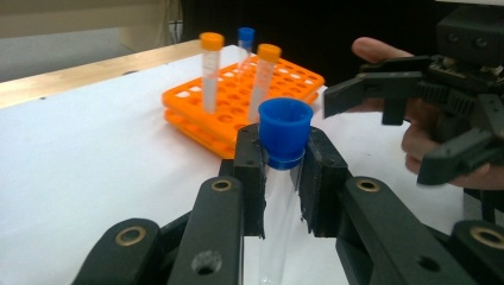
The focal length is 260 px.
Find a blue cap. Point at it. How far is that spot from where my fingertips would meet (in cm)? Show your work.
Where the fingertips would meet: at (273, 159), depth ≈ 11.4 cm
Blue cap: at (285, 114), depth ≈ 9.7 cm
Forward = object depth - fingertip depth = 9.7 - 11.4 = -1.7 cm
Right of the fingertips ≈ 0.3 cm
Down from the fingertips ≈ -1.8 cm
Total distance = √(forward² + right² + down²) = √((-1.7)² + 0.3² + (-1.8)²) = 2.5 cm
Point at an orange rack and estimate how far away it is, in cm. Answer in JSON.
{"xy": [212, 128], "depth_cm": 27.4}
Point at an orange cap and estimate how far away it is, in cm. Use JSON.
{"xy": [212, 38], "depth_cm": 23.9}
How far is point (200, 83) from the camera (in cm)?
33.6
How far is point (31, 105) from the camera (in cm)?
31.3
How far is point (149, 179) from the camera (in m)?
0.262
